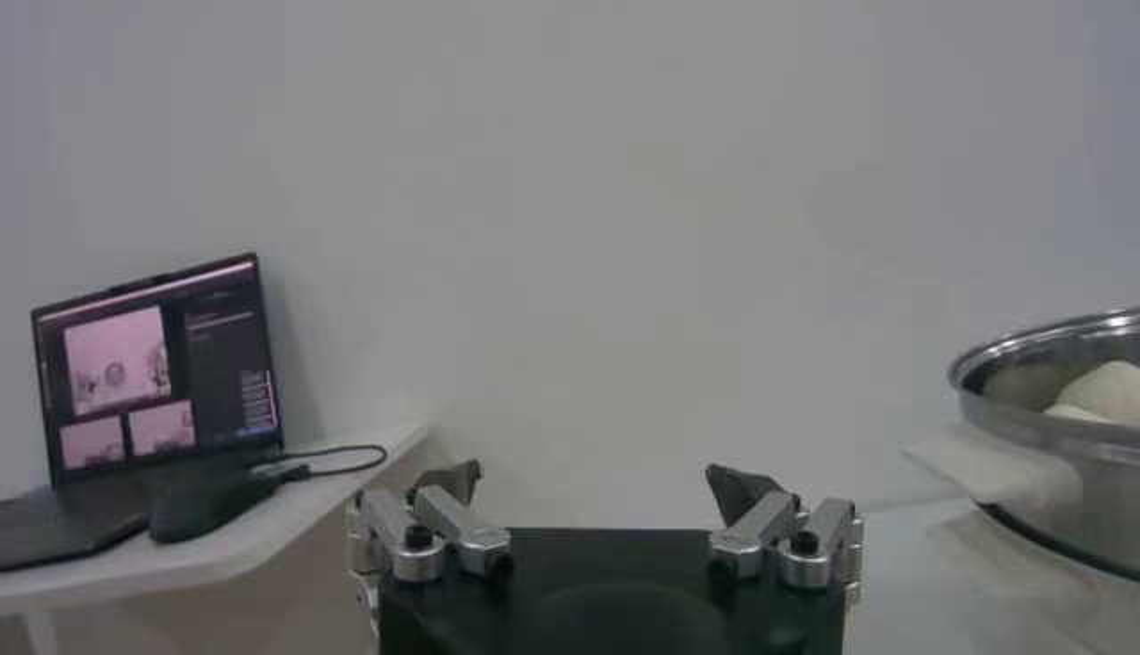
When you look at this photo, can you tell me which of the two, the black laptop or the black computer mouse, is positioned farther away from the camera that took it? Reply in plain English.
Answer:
Of the black laptop and the black computer mouse, the one with the larger depth is the black laptop.
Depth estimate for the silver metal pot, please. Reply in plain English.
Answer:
Judging by eye, the silver metal pot is 42.2 centimeters from the camera.
